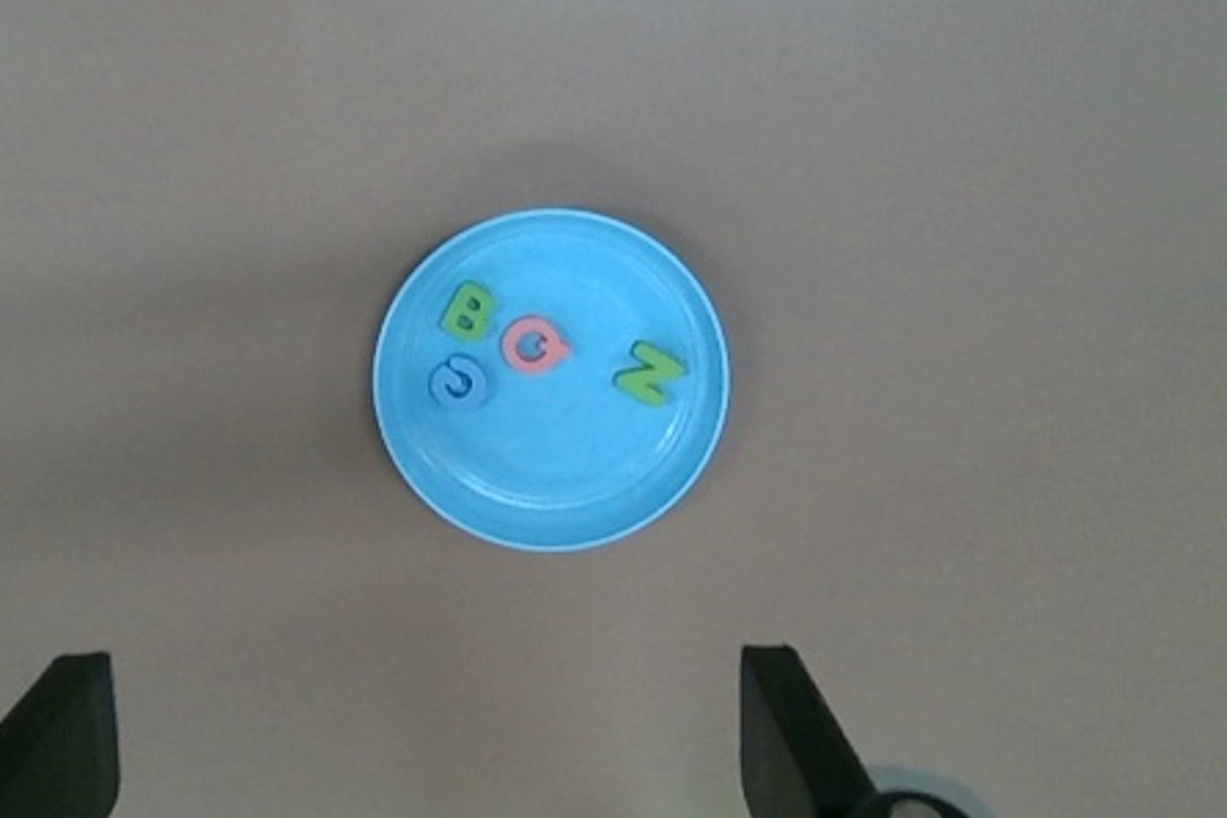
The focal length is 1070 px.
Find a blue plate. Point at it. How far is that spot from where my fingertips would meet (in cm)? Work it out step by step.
Where the fingertips would meet: pixel (427, 668), depth ≈ 16.4 cm
Blue plate: pixel (561, 495), depth ≈ 62.1 cm
Ahead = object depth - fingertip depth = 62.1 - 16.4 = 45.7 cm
Right of the fingertips ≈ 4.8 cm
Down from the fingertips ≈ 6.5 cm
Straight-line distance = √(ahead² + right² + down²) = √(45.7² + 4.8² + 6.5²) = 46.4 cm
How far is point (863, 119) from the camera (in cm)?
58.2
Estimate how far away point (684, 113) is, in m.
0.584
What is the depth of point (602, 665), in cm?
64.9
